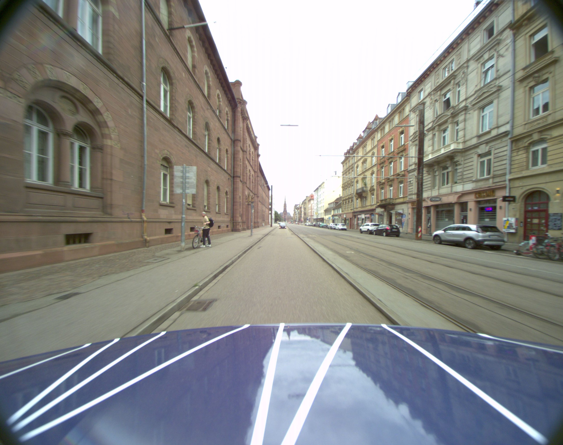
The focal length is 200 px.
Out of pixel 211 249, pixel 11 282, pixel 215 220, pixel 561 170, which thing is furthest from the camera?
pixel 215 220

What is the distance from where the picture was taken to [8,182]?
4963 mm

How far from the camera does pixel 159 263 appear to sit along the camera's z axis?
7030 mm

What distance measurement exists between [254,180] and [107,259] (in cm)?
3666

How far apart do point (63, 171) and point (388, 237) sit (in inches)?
951

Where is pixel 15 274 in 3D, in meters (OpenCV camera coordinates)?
(-6.67, 1.24, 4.93)

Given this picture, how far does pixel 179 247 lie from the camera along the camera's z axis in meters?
10.8

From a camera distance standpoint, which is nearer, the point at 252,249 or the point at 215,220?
the point at 252,249

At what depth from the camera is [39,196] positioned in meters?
5.78

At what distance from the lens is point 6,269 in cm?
478

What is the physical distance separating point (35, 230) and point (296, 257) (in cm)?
837

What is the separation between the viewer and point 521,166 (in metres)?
13.7

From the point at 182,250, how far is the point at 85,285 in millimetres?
4208

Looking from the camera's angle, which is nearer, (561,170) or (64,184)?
(64,184)

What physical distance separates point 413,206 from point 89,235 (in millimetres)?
29681

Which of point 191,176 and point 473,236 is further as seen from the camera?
point 473,236

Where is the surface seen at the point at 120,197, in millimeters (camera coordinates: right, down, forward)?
(-6856, -1140, 8362)

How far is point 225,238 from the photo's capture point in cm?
1675

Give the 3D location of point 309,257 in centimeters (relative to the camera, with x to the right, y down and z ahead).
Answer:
(122, 150, 893)

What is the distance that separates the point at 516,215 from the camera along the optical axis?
1396 cm

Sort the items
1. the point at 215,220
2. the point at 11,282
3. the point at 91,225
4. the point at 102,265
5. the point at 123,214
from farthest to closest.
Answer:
the point at 215,220 → the point at 123,214 → the point at 91,225 → the point at 102,265 → the point at 11,282

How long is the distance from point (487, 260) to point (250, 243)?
12.7 m

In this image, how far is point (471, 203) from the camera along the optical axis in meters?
17.3
